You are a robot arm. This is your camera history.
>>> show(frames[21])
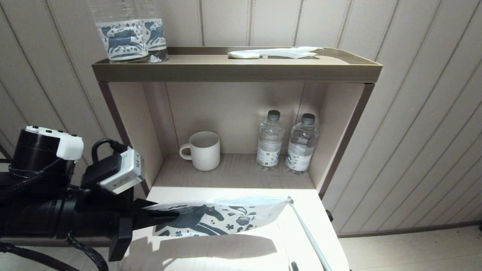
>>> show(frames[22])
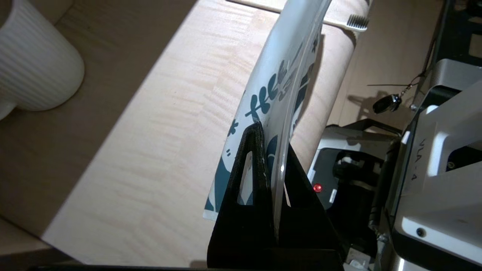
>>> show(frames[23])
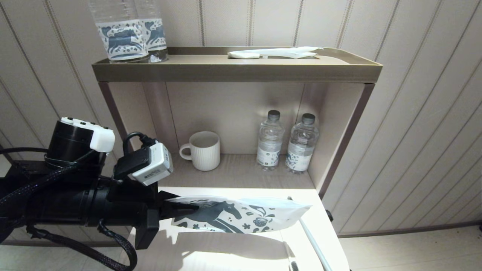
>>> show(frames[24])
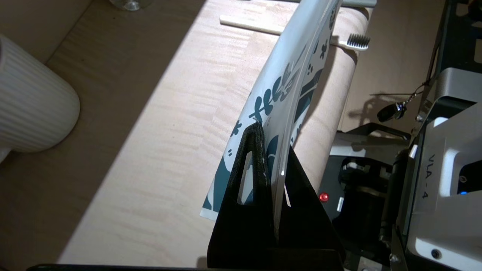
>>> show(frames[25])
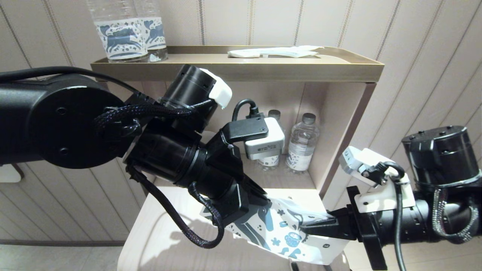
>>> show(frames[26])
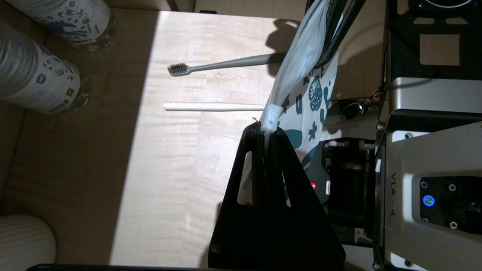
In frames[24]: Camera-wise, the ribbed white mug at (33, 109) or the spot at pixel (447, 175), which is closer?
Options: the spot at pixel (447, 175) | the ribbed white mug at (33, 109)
the ribbed white mug at (33, 109)
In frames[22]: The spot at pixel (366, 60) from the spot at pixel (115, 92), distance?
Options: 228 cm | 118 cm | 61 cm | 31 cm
118 cm
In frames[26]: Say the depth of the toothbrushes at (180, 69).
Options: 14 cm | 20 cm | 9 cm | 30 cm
30 cm
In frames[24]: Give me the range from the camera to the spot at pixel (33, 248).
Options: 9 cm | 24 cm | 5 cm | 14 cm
24 cm
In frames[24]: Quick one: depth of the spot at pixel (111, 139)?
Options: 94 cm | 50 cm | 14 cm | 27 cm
27 cm
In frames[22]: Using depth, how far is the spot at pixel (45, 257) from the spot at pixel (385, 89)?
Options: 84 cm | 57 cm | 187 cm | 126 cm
126 cm
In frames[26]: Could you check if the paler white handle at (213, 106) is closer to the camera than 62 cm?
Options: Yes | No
Yes
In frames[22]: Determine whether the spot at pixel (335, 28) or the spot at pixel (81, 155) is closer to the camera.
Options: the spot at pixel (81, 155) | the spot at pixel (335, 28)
the spot at pixel (81, 155)
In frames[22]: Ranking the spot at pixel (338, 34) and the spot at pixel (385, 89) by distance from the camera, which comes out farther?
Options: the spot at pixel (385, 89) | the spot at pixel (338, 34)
the spot at pixel (385, 89)
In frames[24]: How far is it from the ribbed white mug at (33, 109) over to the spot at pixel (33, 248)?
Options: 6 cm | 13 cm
13 cm
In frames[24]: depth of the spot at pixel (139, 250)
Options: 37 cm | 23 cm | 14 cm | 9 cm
23 cm
